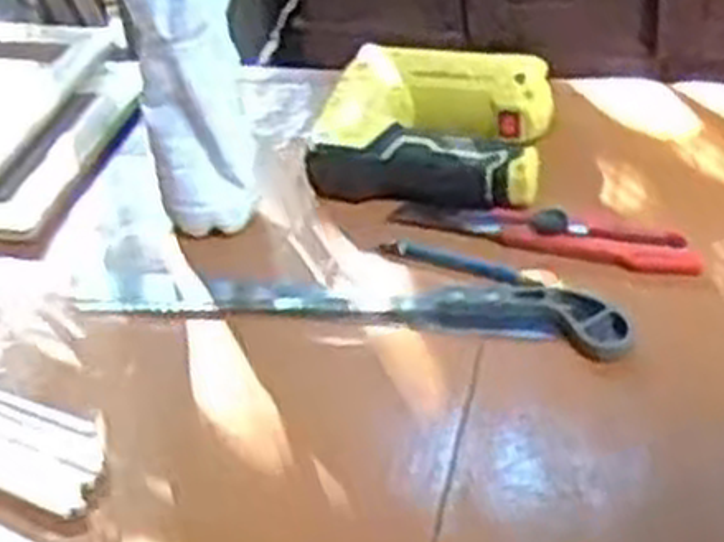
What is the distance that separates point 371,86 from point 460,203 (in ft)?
0.375

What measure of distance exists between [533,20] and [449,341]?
156.1cm

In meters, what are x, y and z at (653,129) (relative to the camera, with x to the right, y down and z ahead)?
(0.206, -0.100, 0.916)

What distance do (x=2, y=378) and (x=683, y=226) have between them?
0.418m

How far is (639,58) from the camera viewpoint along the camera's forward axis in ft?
7.487

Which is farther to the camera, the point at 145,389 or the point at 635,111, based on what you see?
the point at 635,111

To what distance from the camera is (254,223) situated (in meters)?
0.849

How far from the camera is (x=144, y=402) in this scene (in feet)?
2.358

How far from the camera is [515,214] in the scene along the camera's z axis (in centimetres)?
82.5

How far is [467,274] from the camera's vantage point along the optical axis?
0.794 metres

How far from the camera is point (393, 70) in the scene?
2.983ft

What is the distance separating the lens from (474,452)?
0.745 m

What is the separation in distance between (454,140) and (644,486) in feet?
0.826

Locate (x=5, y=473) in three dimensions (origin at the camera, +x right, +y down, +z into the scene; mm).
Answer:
(-179, 102, 675)

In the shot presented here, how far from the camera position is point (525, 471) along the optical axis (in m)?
0.744

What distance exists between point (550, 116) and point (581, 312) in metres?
0.186

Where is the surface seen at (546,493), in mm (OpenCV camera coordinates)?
(104, 125, 742)

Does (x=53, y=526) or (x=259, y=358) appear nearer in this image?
(x=53, y=526)

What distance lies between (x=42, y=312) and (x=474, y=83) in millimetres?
330

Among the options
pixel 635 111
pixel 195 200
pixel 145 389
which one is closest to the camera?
pixel 145 389

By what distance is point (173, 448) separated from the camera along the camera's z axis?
694 mm

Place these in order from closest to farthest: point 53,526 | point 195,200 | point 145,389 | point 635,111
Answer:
point 53,526 → point 145,389 → point 195,200 → point 635,111

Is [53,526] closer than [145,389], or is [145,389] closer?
[53,526]
